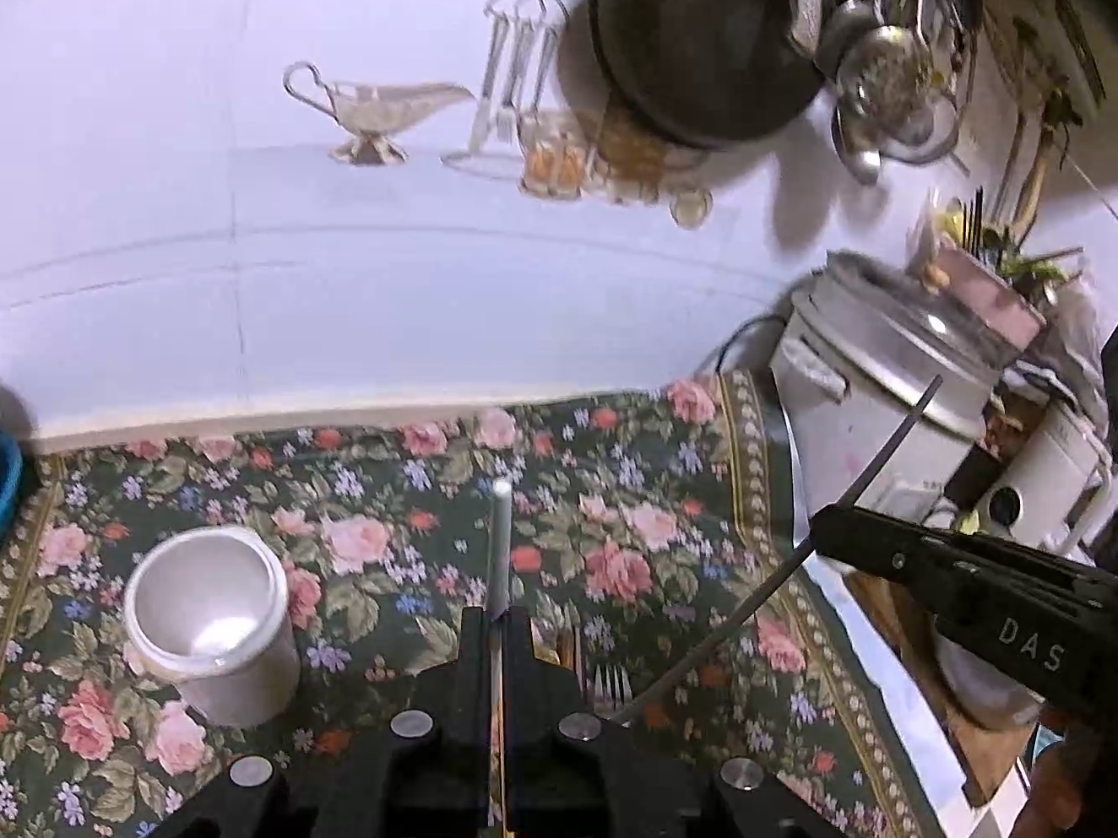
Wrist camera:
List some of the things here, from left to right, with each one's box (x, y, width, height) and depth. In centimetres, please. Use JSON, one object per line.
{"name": "white cup", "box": [124, 527, 176, 200], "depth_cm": 26.6}
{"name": "metal fork", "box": [583, 665, 50, 52], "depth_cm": 32.6}
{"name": "white rice cooker", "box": [772, 251, 243, 271], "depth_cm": 36.2}
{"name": "metal ladle", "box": [832, 97, 50, 90], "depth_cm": 30.9}

